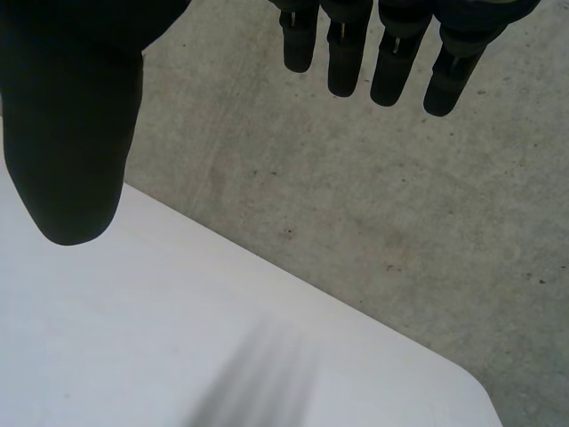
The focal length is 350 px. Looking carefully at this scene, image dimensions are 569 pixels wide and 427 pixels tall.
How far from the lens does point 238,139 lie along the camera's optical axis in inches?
27.35

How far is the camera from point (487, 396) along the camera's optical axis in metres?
0.60

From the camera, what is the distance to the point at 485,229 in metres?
0.61

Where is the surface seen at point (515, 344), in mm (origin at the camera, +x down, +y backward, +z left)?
(242, -625, -421)

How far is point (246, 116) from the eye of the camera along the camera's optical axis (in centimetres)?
68.2

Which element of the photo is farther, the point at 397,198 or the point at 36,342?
the point at 397,198

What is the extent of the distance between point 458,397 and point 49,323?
0.58 m

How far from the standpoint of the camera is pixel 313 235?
68.8cm

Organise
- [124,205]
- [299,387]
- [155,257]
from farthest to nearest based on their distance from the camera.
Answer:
[124,205] > [155,257] > [299,387]

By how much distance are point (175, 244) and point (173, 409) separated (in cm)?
33.1

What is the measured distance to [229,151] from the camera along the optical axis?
27.70 inches

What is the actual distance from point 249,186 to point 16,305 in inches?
17.11

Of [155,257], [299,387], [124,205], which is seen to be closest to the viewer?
[299,387]

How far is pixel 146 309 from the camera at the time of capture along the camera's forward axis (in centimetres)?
42.3

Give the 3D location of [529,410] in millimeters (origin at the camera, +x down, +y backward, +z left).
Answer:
(367, -637, -455)

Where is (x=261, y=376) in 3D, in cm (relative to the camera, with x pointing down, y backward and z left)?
(19.1, -40.2, 2.3)

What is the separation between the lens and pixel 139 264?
0.50m

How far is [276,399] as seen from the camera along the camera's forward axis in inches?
14.90

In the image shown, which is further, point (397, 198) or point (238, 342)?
point (397, 198)

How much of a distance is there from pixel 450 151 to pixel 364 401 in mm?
422

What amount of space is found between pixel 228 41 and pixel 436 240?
1.765ft

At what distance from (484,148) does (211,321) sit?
20.38 inches

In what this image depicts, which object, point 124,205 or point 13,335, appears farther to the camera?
point 124,205
